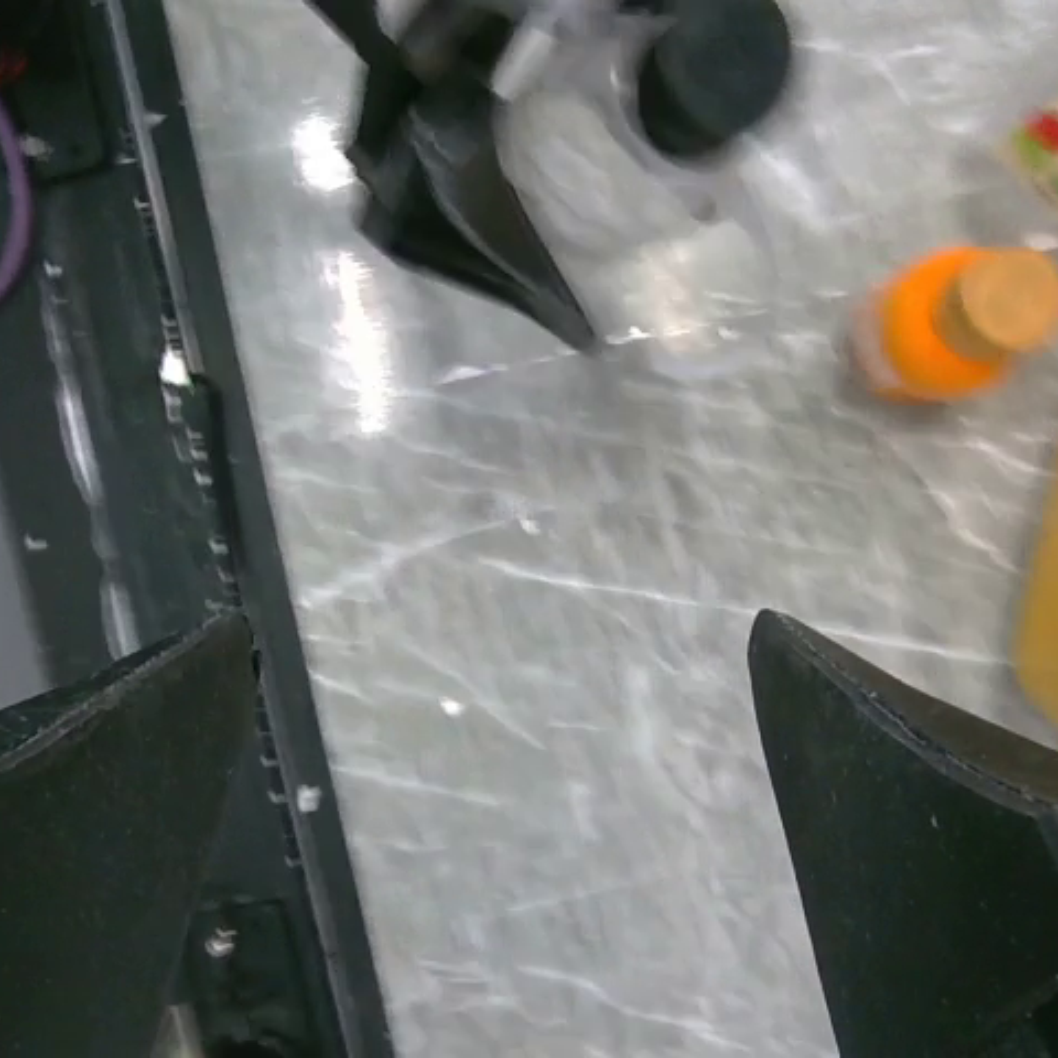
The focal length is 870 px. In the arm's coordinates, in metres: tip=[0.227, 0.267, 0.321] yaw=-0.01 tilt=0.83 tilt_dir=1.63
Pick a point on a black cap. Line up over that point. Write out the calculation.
Black cap: pixel (717, 67)
Going straight down, the gripper lands at: (566, 533)
Offset right in the picture ~ 0.039 m
Offset up in the picture ~ 0.104 m
Picture right, in the arm's axes = (cos(yaw), sin(yaw)) = (cos(-0.01), sin(-0.01)) = (1.000, -0.010)
Picture up, in the arm's axes = (-sin(yaw), cos(yaw)) = (0.010, 1.000)
Move = offset right * picture right + offset up * picture up = 0.039 * (1.000, -0.010) + 0.104 * (0.010, 1.000) = (0.040, 0.104) m
Target = tip + move = (0.227, 0.267) + (0.040, 0.104) = (0.267, 0.371) m
Distance to move = sqrt(0.040**2 + 0.104**2) = 0.111 m
Lined up before the move (within 0.02 m)? 0.111 >= 0.02, so no
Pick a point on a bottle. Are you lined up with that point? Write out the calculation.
Bottle: pixel (946, 329)
Going straight down, the gripper lands at: (566, 533)
Offset right in the picture ~ 0.153 m
Offset up in the picture ~ 0.088 m
Picture right, in the arm's axes = (cos(yaw), sin(yaw)) = (cos(-0.01), sin(-0.01)) = (1.000, -0.010)
Picture up, in the arm's axes = (-sin(yaw), cos(yaw)) = (0.010, 1.000)
Move = offset right * picture right + offset up * picture up = 0.153 * (1.000, -0.010) + 0.088 * (0.010, 1.000) = (0.154, 0.086) m
Target = tip + move = (0.227, 0.267) + (0.154, 0.086) = (0.381, 0.353) m
Distance to move = sqrt(0.154**2 + 0.086**2) = 0.176 m
Lined up (within 0.02 m)? 0.176 >= 0.02, so no
